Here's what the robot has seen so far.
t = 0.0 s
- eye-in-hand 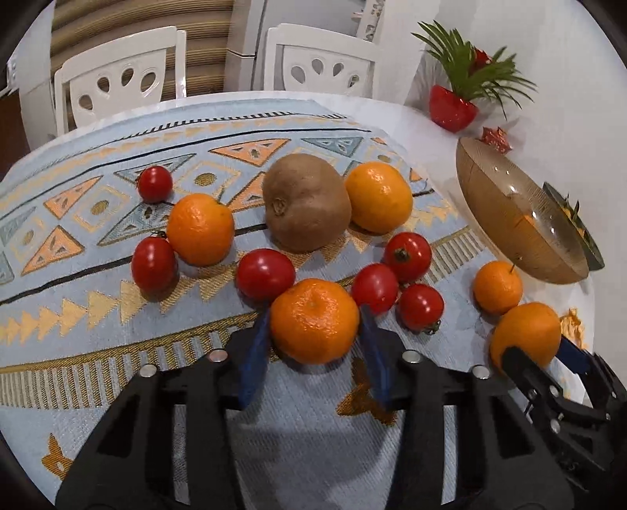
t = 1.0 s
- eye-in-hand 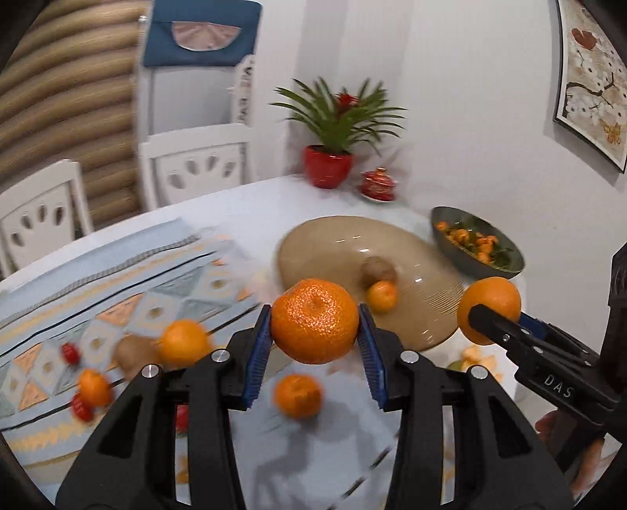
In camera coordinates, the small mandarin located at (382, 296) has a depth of 13 in.
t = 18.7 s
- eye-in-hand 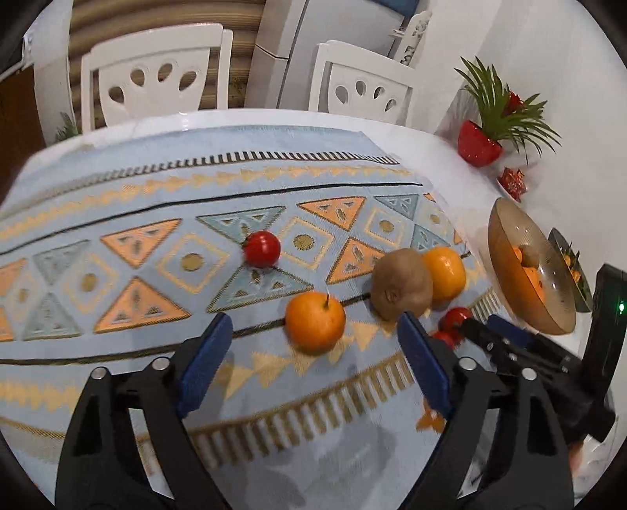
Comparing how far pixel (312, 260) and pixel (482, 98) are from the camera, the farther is pixel (482, 98).
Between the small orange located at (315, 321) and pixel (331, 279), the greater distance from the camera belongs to pixel (331, 279).
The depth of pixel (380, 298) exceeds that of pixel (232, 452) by 3 in.
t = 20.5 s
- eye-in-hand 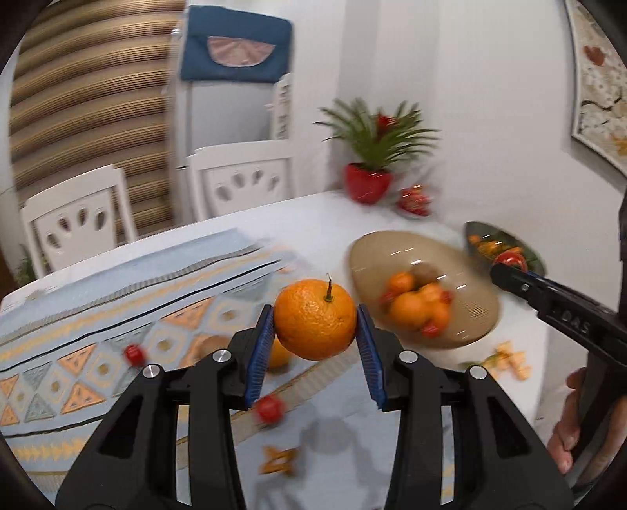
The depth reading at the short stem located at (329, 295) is 4 in.
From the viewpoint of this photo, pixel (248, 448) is 7 in away.
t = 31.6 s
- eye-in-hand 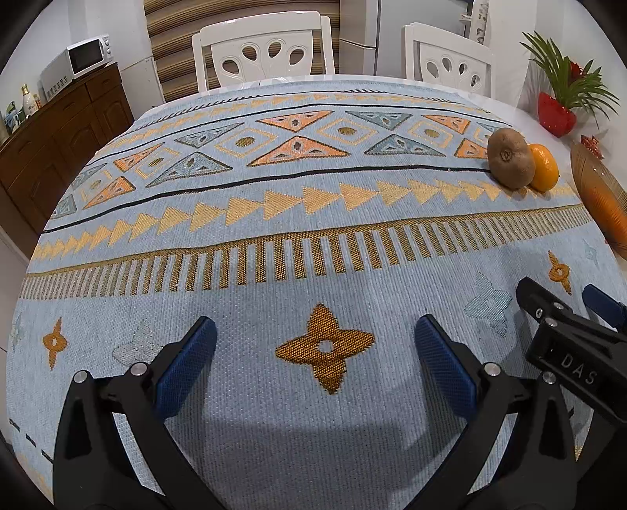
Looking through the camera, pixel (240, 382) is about 4 in away.
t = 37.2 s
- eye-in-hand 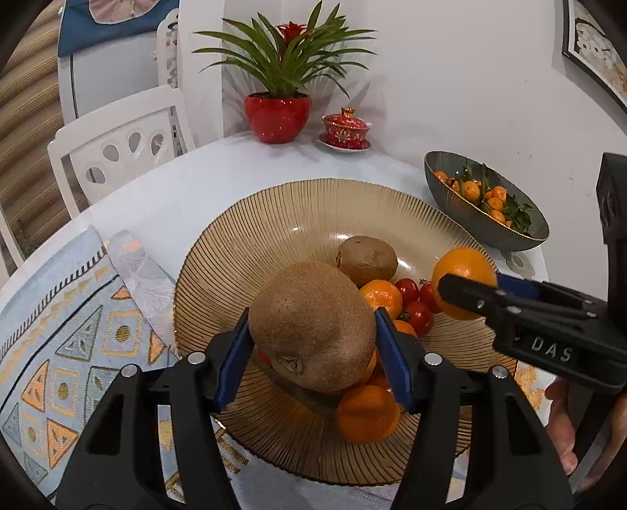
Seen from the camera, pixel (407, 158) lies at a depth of 20 in.
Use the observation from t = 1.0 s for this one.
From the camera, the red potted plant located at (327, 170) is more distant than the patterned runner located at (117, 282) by 15 in.
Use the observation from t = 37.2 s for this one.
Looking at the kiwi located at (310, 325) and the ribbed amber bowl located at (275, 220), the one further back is the ribbed amber bowl.
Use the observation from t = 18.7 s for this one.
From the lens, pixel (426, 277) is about 7 in away.
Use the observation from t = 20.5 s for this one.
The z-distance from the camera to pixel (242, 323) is 12 in.
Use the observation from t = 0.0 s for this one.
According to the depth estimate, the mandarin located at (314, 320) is 4 in from the camera.
